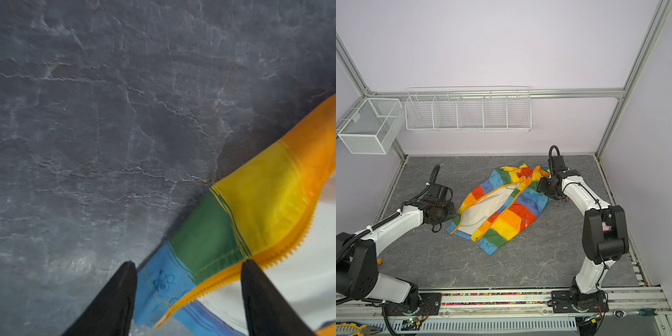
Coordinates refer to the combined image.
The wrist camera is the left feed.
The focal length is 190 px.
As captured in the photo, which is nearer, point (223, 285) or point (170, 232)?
point (223, 285)

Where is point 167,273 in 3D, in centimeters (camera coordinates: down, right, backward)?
(6.9, 0.1, -13.4)

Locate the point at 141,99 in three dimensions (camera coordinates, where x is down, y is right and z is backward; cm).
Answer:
(-4.9, -1.9, -14.6)

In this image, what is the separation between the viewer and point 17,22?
13.7 cm

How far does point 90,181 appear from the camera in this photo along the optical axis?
0.146 metres

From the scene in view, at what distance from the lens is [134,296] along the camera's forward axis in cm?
8.8

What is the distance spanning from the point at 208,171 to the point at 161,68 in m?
0.084

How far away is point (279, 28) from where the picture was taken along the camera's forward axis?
15.2cm

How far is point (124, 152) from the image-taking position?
147 millimetres

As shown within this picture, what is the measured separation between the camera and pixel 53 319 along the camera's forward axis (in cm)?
14.9

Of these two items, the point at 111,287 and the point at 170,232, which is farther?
the point at 170,232

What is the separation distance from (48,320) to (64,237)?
5.8cm

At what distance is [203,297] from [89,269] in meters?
0.092

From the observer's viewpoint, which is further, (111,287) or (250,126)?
(250,126)

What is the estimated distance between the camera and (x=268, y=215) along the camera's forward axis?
0.109 meters

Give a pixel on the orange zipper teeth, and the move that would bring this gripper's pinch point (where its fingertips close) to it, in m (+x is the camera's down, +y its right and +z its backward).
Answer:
(288, 249), offset (-0.004, 0.063, -0.011)

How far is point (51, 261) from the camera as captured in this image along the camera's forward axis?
14.7 centimetres

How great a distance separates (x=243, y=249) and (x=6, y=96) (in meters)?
0.183
